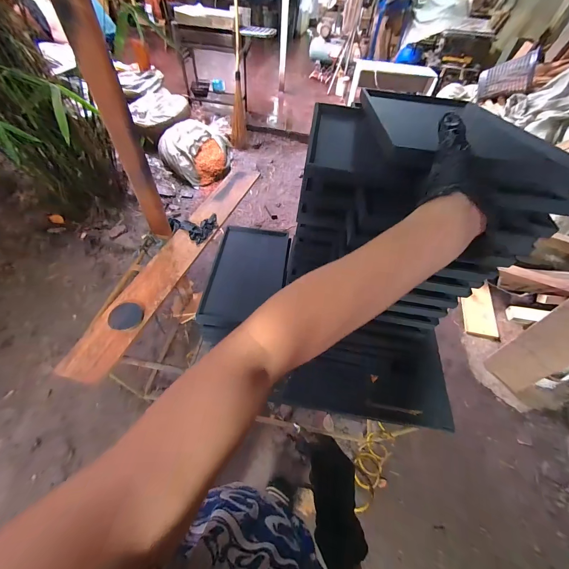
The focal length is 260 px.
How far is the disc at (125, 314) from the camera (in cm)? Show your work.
Edge pixels: (107, 316), (143, 316)
True size ≈ 12.6 cm
Size in pixels = 143 - 107 = 36 px
Distance from the camera = focal length · true size / size in pixels = 260 · 12.6 / 36 = 91.0 cm
